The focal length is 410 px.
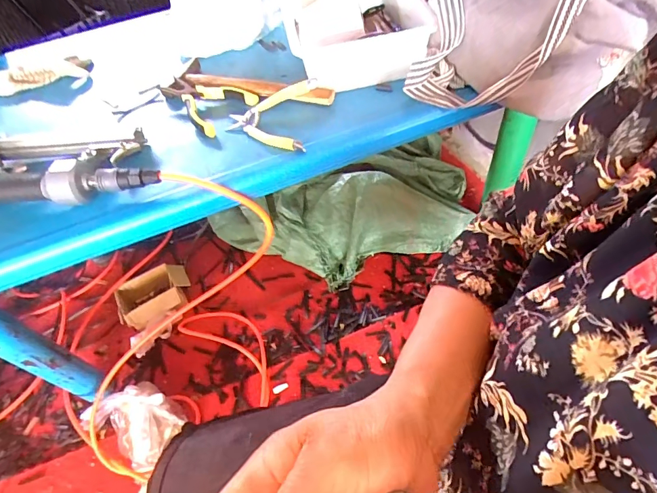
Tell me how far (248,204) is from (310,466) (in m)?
0.392

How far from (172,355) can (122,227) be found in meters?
0.529

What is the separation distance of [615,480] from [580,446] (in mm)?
15

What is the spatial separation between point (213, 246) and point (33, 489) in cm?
63.6

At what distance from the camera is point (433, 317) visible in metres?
0.259

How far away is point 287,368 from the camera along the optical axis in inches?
34.71

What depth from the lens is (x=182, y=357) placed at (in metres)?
0.936

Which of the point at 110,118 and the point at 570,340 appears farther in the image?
the point at 110,118

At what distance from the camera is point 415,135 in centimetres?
56.9

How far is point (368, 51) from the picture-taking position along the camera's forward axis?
56.6 centimetres

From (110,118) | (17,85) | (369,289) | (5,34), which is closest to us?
(110,118)

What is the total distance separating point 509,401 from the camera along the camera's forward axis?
0.205 meters

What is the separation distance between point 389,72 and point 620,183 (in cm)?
46.5

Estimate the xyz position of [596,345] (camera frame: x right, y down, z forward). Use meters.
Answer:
(0.113, 0.042, 0.173)

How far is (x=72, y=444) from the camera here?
33.69 inches

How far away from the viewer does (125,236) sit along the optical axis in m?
0.514

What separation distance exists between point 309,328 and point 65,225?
56.7 centimetres

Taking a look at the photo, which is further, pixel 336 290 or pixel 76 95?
pixel 336 290

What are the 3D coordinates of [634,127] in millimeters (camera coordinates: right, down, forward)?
(144, -56, 193)

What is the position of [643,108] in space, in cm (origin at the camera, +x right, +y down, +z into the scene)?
(14.6, -6.4, 19.0)

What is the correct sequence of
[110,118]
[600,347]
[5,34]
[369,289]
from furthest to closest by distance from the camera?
[5,34]
[369,289]
[110,118]
[600,347]

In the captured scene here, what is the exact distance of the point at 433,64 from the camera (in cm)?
54.4

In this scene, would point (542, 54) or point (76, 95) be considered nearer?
point (542, 54)
